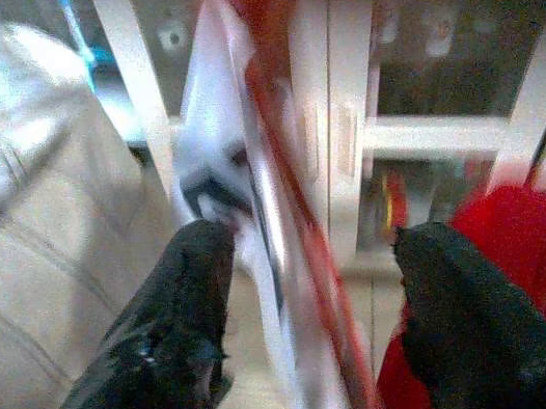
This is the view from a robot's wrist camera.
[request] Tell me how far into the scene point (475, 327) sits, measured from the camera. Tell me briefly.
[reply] The camera is separated from point (475, 327) by 6.5 centimeters.
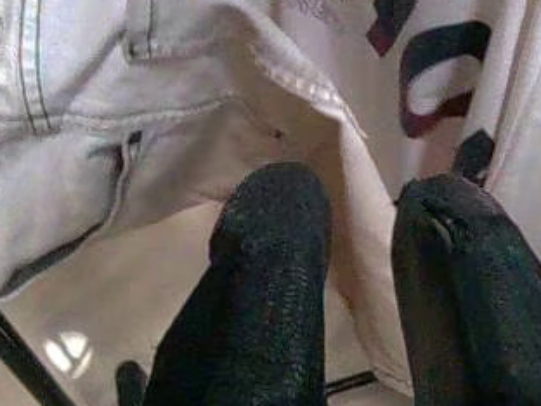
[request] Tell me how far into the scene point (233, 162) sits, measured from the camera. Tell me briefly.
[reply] The camera is separated from point (233, 162) by 34.3 centimeters.
